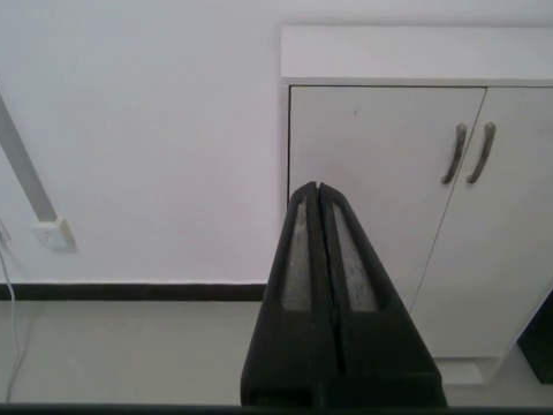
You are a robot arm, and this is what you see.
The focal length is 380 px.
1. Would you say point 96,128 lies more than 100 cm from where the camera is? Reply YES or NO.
NO
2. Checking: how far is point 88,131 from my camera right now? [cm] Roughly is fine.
74 cm from the camera.
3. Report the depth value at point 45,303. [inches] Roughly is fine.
About 41 in.
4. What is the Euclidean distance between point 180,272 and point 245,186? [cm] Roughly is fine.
Best guess: 33 cm.
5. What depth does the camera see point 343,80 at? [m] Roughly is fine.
0.41 m.
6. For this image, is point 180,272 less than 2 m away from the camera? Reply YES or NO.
YES
